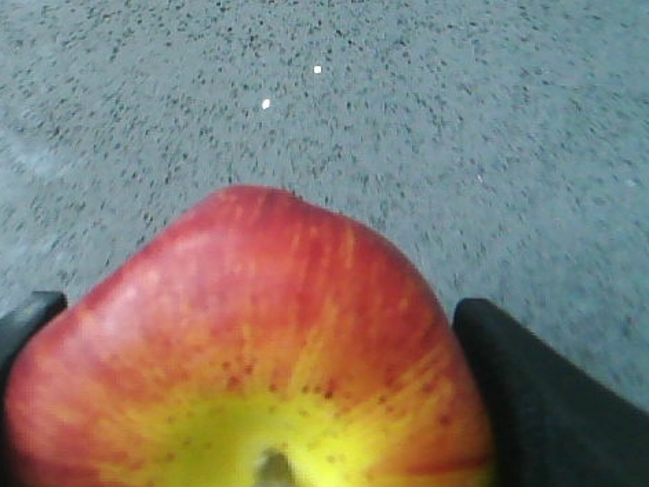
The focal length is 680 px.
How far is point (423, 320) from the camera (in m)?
0.087
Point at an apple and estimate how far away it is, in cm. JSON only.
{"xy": [263, 371], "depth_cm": 8.2}
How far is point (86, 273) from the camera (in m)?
0.292
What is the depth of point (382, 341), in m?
0.084
